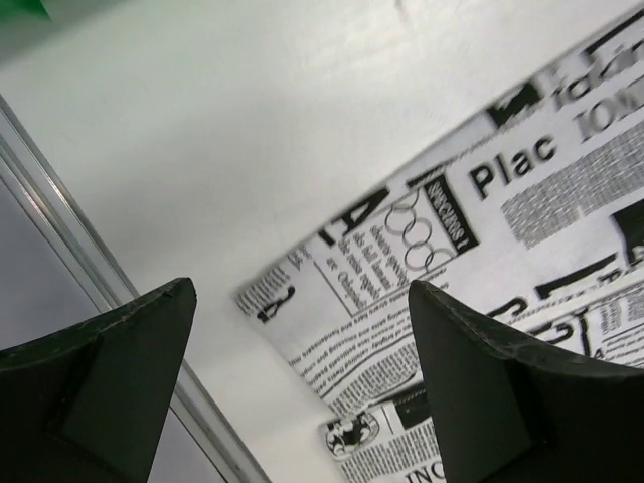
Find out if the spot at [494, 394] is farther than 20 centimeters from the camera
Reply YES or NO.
NO

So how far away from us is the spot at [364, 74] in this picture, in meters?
approx. 0.219 meters

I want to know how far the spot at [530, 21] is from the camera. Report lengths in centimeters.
approx. 21.3 centimeters

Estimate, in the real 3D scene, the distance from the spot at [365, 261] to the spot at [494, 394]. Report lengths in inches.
approx. 7.1 inches

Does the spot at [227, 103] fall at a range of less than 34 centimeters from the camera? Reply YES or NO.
YES

